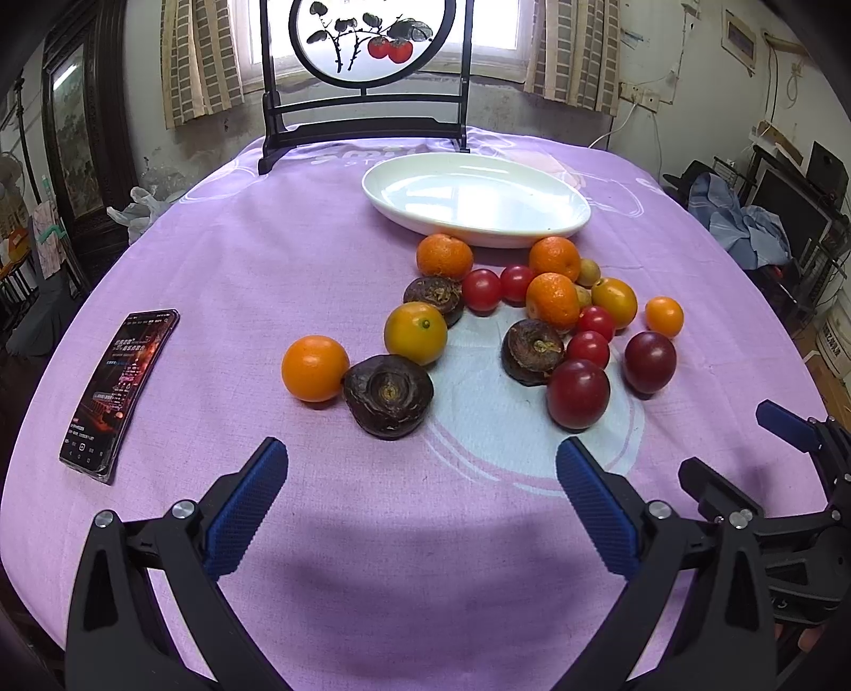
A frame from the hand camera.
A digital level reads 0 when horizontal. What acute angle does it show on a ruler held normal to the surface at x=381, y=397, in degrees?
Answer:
74°.
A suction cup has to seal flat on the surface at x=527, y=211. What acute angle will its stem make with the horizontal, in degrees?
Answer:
88°.
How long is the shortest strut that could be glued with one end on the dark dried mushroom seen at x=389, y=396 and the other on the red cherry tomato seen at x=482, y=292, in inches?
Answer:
3 inches.
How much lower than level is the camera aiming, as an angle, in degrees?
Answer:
50°.
